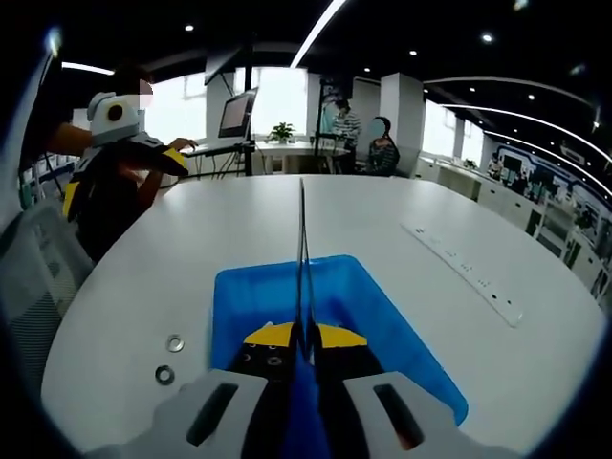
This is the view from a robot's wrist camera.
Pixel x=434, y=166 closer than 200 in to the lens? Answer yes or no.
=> Yes.
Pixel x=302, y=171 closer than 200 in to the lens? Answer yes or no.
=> Yes.
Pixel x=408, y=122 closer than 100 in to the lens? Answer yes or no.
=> No.
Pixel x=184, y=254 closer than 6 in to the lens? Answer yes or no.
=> No.
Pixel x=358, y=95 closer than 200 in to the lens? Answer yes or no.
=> Yes.
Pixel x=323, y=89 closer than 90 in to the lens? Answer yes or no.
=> Yes.
